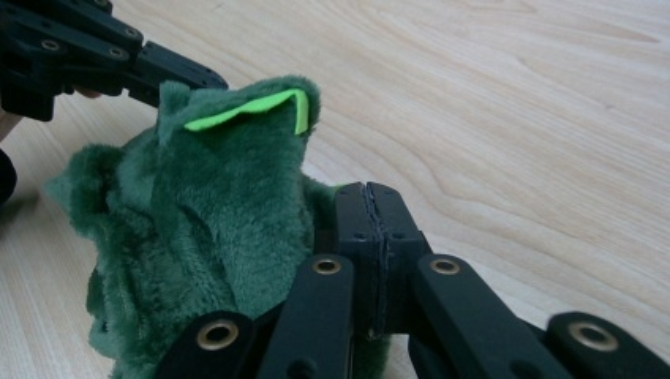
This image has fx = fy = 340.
From the lens, the spot at (367, 308) is about 80 millimetres away.
The spot at (463, 223) appears at a camera distance of 163 millimetres.
From where the picture was taken, the spot at (588, 348) is about 51 millimetres away.
The range from the camera to the spot at (294, 286) is 64 millimetres.
